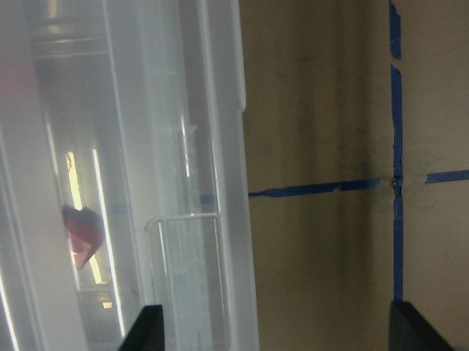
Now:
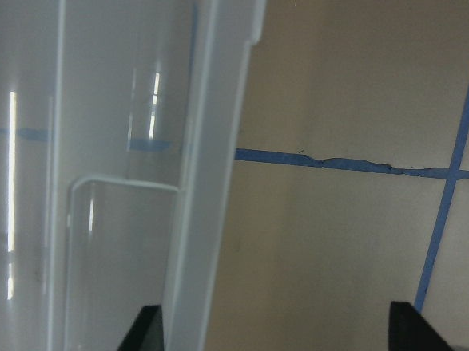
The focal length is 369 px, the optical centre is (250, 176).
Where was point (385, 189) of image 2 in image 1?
out of view
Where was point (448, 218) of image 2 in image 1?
out of view
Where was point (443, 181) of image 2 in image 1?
out of view
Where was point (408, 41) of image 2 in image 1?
out of view
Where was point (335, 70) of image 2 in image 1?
out of view
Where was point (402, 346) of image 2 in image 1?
on the gripper
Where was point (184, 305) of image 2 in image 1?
hidden
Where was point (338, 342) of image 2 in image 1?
out of view
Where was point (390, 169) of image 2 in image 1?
out of view
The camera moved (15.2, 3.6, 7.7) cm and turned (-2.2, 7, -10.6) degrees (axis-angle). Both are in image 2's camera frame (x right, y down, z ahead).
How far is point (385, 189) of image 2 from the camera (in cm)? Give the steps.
Same point in image 1: out of view, so can't triangulate
Depth by eye ≈ 33.8 cm
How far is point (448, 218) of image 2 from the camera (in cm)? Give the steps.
Same point in image 1: out of view, so can't triangulate
Depth by eye ≈ 35.0 cm
